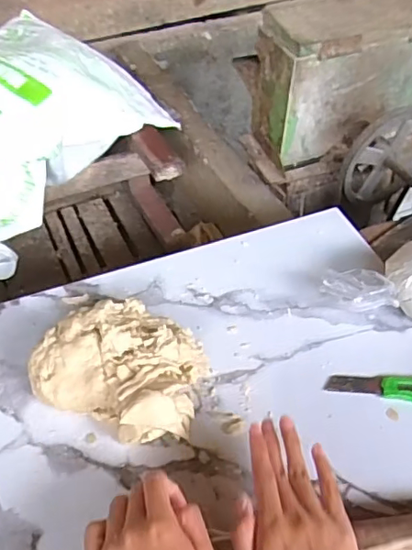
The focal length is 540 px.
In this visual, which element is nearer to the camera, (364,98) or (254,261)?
(254,261)

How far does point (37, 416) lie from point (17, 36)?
0.918m

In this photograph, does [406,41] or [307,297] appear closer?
[307,297]

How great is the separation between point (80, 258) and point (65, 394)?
0.710m

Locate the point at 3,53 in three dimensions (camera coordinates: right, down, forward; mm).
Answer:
(-368, -402, 1008)

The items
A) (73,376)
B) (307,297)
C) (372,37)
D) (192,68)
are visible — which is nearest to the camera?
(73,376)

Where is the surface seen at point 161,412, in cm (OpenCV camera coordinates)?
(-3.8, 11.5, 45.1)

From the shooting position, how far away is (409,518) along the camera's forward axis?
407mm

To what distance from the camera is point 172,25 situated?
161.0 cm

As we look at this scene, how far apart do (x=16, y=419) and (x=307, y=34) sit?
738 mm

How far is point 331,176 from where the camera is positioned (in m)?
1.053

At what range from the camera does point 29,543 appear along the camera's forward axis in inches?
16.85

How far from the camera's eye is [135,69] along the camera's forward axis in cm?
138.3

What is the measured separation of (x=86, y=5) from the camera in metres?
1.454

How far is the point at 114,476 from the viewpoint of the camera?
0.464 metres

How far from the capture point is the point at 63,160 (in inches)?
39.91

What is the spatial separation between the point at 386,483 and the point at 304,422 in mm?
89

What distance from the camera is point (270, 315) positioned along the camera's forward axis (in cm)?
57.8

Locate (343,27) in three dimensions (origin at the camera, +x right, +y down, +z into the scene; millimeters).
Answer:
(229, -410, 905)

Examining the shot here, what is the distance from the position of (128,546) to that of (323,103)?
2.708ft

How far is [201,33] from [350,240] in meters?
1.167

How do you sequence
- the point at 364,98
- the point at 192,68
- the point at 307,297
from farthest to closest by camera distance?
the point at 192,68
the point at 364,98
the point at 307,297
